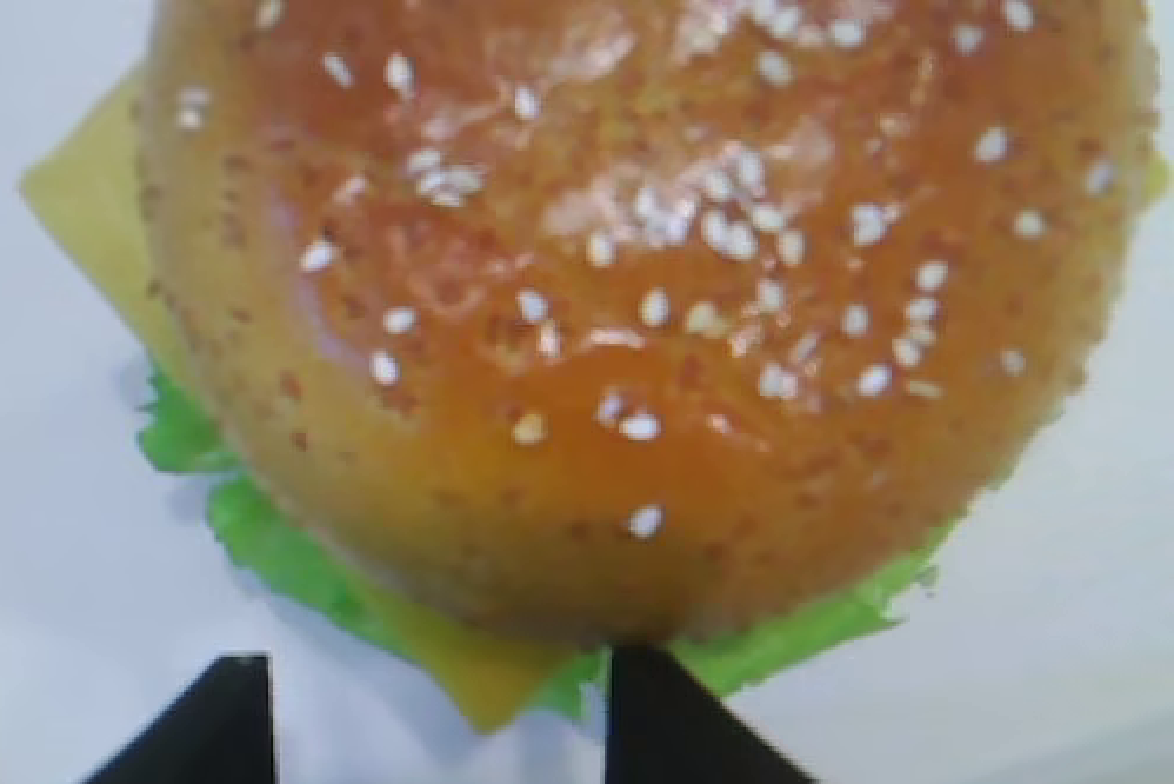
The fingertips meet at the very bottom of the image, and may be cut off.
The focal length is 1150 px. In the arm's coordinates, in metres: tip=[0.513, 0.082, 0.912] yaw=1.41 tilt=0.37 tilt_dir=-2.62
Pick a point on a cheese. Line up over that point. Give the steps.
Cheese: pixel (483, 672)
Where the gripper would land: (478, 712)
Gap right in the picture ≈ 0.000 m
Gap up in the picture ≈ 0.006 m
Picture right, in the arm's axes = (cos(yaw), sin(yaw)) = (cos(1.41), sin(1.41)) = (0.160, 0.987)
Picture up, in the arm's axes = (-sin(yaw), cos(yaw)) = (-0.987, 0.160)
Move = gap right · picture right + gap up · picture up = 0.000 · (0.160, 0.987) + 0.006 · (-0.987, 0.160) = (-0.006, 0.001) m
Goal = tip + move = (0.513, 0.082) + (-0.006, 0.001) = (0.507, 0.083) m
Distance to move = √((-0.006)² + 0.001²) = 0.006 m
Already lined up (within 0.02 m)? 0.006 < 0.02, so yes
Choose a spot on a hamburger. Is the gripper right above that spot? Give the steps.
Hamburger: pixel (645, 309)
Where the gripper would land: (478, 712)
Gap right in the picture ≈ 0.022 m
Gap up in the picture ≈ 0.046 m
Picture right, in the arm's axes = (cos(yaw), sin(yaw)) = (cos(1.41), sin(1.41)) = (0.160, 0.987)
Picture up, in the arm's axes = (-sin(yaw), cos(yaw)) = (-0.987, 0.160)
Move = gap right · picture right + gap up · picture up = 0.022 · (0.160, 0.987) + 0.046 · (-0.987, 0.160) = (-0.042, 0.029) m
Goal = tip + move = (0.513, 0.082) + (-0.042, 0.029) = (0.471, 0.111) m
Distance to move = √((-0.042)² + 0.029²) = 0.051 m
Lined up (within 0.02 m)? 0.051 ≥ 0.02, so no
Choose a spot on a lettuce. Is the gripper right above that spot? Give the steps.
Lettuce: pixel (267, 547)
Where the gripper would land: (478, 712)
Gap right in the picture ≈ -0.032 m
Gap up in the picture ≈ 0.020 m
Picture right, in the arm's axes = (cos(yaw), sin(yaw)) = (cos(1.41), sin(1.41)) = (0.160, 0.987)
Picture up, in the arm's axes = (-sin(yaw), cos(yaw)) = (-0.987, 0.160)
Move = gap right · picture right + gap up · picture up = -0.032 · (0.160, 0.987) + 0.020 · (-0.987, 0.160) = (-0.025, -0.028) m
Goal = tip + move = (0.513, 0.082) + (-0.025, -0.028) = (0.488, 0.054) m
Distance to move = √((-0.025)² + (-0.028)²) = 0.038 m
Lined up (within 0.02 m)? 0.038 ≥ 0.02, so no
